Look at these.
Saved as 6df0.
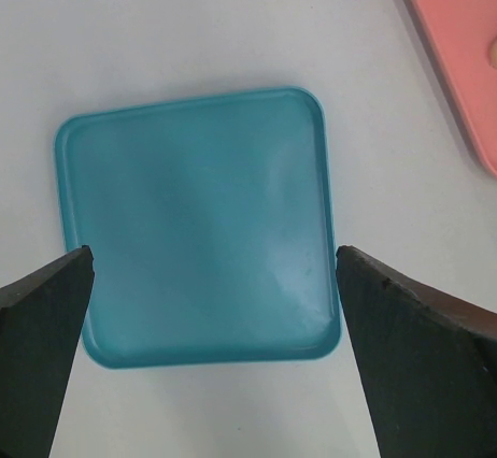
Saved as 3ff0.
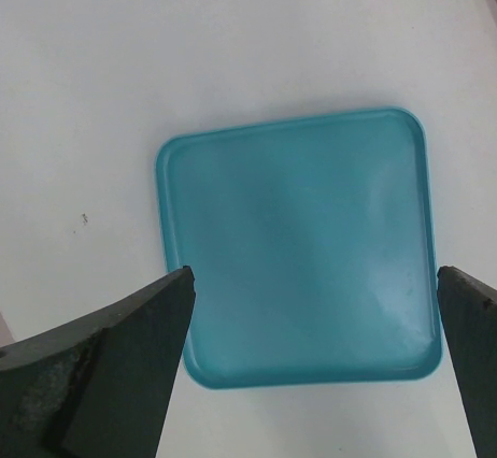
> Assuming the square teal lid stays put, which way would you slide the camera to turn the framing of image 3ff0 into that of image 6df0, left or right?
right
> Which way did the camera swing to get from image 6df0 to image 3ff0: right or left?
left
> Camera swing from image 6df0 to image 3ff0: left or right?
left
